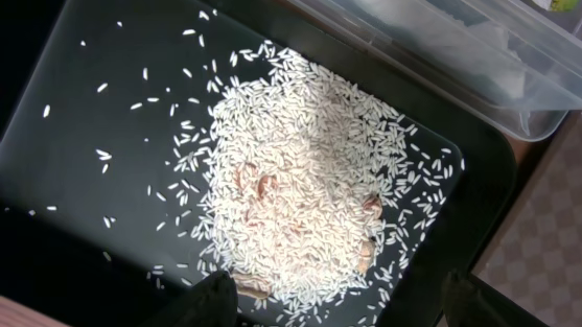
Query: Estimate the camera's range to the black tray at pixel (49,176). A rough figure will do.
Result: 20 cm
